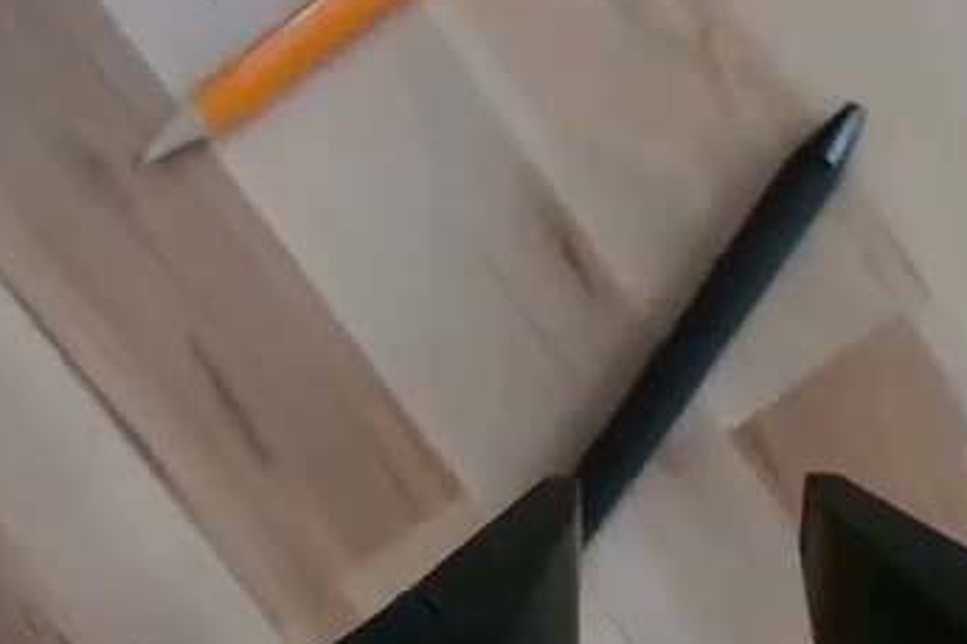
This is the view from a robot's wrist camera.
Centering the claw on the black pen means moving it 2.3 cm right and 2.9 cm up.
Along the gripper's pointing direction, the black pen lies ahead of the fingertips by 6.1 cm.
